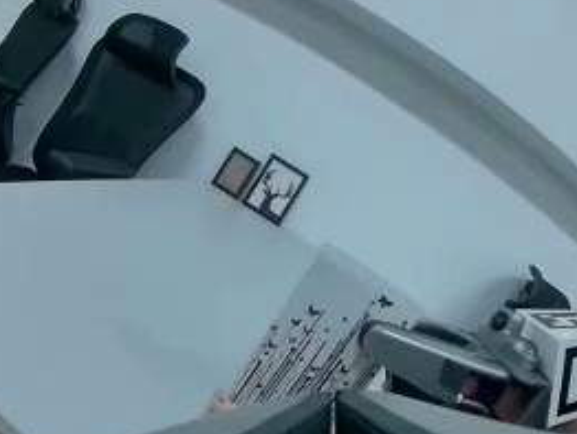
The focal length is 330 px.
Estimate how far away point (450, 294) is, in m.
1.133
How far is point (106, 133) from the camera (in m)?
0.937
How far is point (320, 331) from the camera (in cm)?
22.9
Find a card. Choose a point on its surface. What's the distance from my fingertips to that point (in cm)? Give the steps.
Where the fingertips would meet: at (356, 392), depth ~ 11.0 cm
Card: at (291, 333), depth ~ 22.9 cm
Forward = object depth - fingertip depth = 22.9 - 11.0 = 11.9 cm
Right of the fingertips ~ -3.7 cm
Down from the fingertips ~ 1.3 cm
Total distance = sqrt(forward**2 + right**2 + down**2) = sqrt(11.9**2 + (-3.7)**2 + 1.3**2) = 12.5 cm
